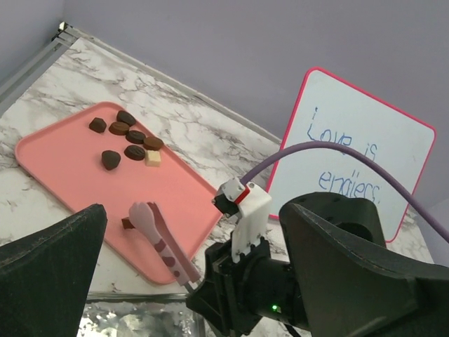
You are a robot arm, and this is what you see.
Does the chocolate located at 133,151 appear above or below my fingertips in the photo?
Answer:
above
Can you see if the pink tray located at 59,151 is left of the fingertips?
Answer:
yes
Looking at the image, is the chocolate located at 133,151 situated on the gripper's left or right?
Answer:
left
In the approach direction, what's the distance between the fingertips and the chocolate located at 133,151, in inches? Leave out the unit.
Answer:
11.3
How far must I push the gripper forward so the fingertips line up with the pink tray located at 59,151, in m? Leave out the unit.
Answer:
0.249
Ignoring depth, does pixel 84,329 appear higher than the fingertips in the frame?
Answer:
no
